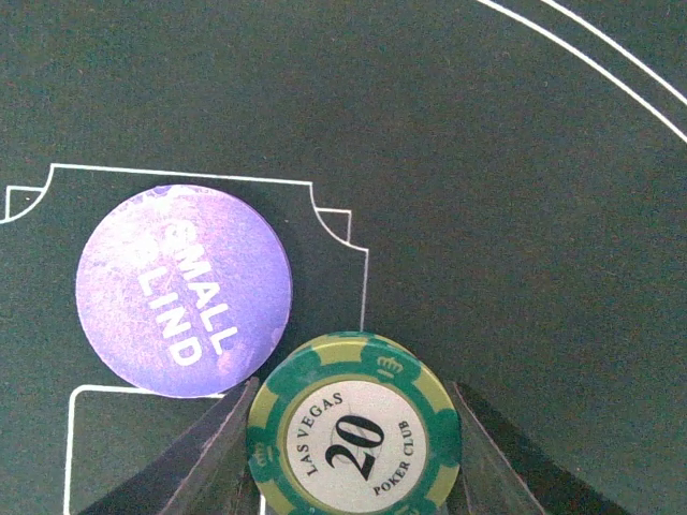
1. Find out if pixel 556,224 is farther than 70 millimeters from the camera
yes
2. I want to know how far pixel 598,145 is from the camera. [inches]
3.8 inches
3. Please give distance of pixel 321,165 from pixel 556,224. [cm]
5.6 centimeters
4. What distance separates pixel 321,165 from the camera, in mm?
95 millimeters
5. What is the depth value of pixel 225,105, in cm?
9.4 centimeters
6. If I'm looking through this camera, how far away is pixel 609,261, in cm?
9.8 centimeters
